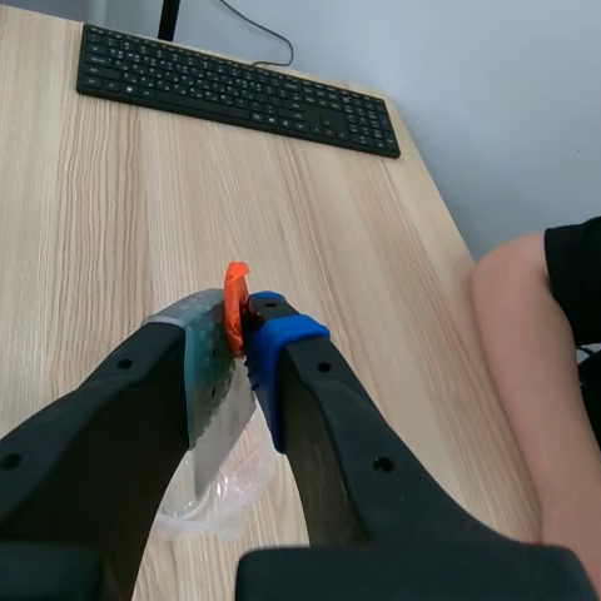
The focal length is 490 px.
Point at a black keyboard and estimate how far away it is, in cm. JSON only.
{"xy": [236, 88], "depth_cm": 60.8}
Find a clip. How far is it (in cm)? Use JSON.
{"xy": [236, 307], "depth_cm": 12.7}
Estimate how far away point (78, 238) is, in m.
0.423
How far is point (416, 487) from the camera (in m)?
0.062
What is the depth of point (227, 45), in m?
0.837
